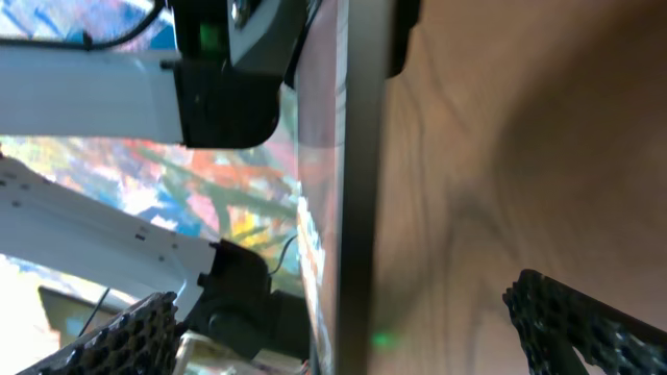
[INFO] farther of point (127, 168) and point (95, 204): point (127, 168)
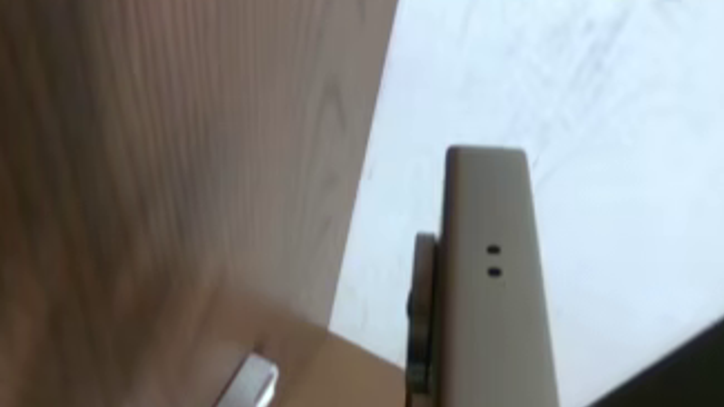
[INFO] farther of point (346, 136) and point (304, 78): point (346, 136)
